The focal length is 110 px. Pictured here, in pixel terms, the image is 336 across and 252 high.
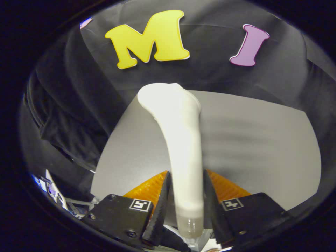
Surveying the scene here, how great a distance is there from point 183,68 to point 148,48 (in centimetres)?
19.2

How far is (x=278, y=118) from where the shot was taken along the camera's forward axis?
0.18 metres

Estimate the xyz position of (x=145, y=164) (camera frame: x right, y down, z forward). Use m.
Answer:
(-0.038, 0.068, 0.170)

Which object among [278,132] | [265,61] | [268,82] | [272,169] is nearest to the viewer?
[272,169]

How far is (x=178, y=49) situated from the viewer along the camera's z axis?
36.1cm

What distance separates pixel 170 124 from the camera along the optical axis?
0.542ft

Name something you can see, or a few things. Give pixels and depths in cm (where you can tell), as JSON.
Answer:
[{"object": "grey tabletop", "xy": [258, 147], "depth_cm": 15.2}, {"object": "garment steamer", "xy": [184, 147]}]

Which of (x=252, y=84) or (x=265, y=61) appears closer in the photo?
(x=265, y=61)

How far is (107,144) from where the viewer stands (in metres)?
0.21

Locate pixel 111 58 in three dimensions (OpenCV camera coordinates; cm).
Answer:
(-27.2, -34.7, 37.7)

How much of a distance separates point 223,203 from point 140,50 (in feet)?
1.75

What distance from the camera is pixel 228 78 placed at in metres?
0.47

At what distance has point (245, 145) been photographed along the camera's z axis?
0.16 meters

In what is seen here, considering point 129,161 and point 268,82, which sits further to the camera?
point 268,82

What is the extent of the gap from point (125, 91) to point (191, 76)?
0.34 m

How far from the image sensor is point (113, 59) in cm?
38.3

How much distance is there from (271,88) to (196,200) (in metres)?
0.70

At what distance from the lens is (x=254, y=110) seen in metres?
0.21
